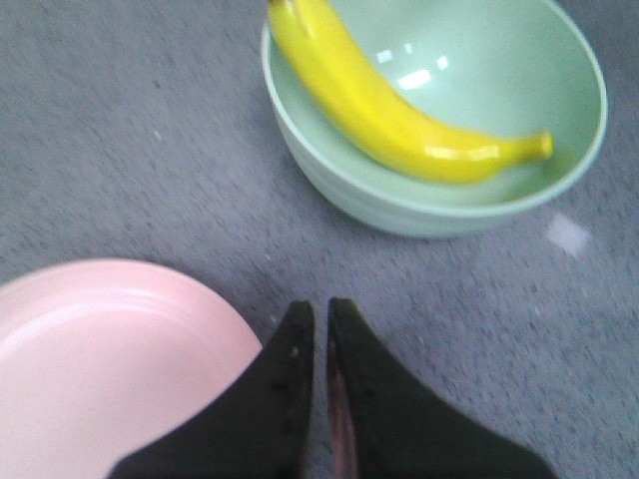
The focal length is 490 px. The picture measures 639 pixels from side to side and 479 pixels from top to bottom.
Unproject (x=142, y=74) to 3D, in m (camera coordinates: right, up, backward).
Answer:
(-0.131, 0.107, -0.364)

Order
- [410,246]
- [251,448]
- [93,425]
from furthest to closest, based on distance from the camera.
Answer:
[410,246], [93,425], [251,448]

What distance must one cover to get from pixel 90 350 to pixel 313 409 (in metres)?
0.12

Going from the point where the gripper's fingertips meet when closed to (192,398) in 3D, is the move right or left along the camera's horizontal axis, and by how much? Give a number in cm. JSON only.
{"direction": "left", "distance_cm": 6.8}

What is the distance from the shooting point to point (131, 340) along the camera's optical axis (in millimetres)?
273

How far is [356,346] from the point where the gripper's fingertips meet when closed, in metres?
0.03

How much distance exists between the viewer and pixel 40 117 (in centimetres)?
33.7

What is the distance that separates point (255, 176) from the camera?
33.6 centimetres

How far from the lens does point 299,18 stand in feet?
0.85

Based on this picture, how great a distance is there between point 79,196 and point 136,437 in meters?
0.15

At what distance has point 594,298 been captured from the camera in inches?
12.86

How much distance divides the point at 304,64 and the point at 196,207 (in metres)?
0.12

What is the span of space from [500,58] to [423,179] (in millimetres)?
101

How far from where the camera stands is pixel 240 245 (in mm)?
312

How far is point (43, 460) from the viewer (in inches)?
9.67

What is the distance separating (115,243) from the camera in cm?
30.3

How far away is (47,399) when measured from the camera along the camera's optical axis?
0.26m

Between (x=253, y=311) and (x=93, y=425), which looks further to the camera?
(x=253, y=311)

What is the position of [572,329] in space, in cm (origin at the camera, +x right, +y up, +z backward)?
(16.0, -7.0, -31.5)

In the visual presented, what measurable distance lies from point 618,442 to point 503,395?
0.07 m

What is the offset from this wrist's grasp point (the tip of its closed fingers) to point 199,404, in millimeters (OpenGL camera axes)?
(-64, -66, -148)

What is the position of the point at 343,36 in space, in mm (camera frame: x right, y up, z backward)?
(13, 99, -267)

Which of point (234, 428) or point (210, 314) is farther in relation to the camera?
point (210, 314)

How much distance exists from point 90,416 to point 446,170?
24.6 centimetres

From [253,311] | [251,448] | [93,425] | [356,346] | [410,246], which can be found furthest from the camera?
[410,246]

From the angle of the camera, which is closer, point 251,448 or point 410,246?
point 251,448

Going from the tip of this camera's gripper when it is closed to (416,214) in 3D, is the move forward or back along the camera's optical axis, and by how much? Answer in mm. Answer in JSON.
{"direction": "forward", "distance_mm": 123}
